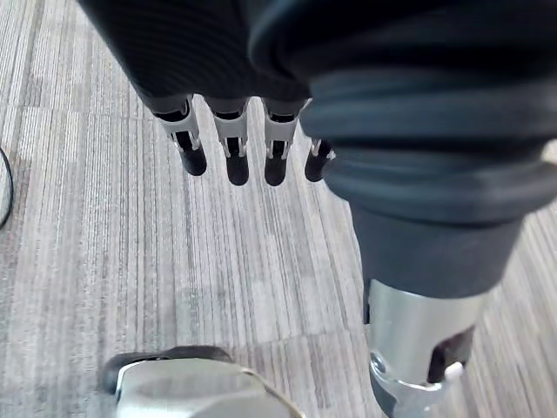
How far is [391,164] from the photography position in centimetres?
5.6

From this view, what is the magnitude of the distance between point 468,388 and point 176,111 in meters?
0.69

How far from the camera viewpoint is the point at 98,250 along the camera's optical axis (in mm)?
411

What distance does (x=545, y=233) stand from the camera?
78.0cm

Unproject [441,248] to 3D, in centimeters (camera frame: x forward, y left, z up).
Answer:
(5.8, -3.4, -0.7)

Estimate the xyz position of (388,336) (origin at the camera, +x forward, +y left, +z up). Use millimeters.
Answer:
(76, -30, -35)

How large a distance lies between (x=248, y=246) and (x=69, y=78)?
0.45 meters

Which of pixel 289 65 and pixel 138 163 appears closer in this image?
pixel 289 65

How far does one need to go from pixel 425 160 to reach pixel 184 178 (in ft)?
1.61

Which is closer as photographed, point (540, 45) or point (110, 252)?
point (540, 45)

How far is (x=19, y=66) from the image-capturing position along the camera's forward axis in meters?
0.46

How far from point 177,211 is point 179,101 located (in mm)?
392

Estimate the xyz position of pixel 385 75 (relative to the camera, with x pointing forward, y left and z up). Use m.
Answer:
(0.050, -0.019, 0.027)

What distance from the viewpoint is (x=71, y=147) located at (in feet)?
1.46

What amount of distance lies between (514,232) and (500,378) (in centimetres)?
71.3

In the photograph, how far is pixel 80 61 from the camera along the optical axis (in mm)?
496

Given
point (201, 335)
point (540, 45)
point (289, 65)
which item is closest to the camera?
point (540, 45)

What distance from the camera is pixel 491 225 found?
0.177 ft

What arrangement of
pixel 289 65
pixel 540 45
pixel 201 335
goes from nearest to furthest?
pixel 540 45
pixel 289 65
pixel 201 335

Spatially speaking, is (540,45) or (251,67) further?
(251,67)

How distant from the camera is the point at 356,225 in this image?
7.2 centimetres

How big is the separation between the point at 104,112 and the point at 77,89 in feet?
0.21

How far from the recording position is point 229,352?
0.41m
